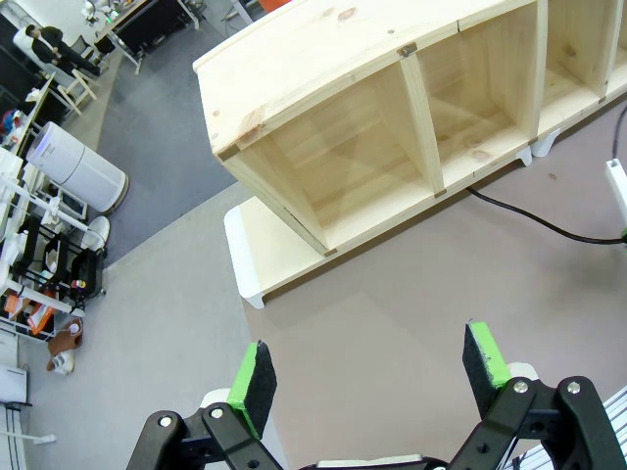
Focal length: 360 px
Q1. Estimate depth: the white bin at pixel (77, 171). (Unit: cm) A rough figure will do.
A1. 204 cm.

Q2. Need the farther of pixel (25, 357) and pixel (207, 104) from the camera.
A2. Pixel (25, 357).

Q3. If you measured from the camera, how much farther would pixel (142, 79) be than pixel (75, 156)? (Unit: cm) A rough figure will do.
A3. 131 cm.

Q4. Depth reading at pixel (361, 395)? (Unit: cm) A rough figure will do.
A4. 50 cm.

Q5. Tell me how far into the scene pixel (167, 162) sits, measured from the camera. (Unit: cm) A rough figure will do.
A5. 237 cm.

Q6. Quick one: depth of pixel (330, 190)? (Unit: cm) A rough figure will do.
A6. 58 cm.

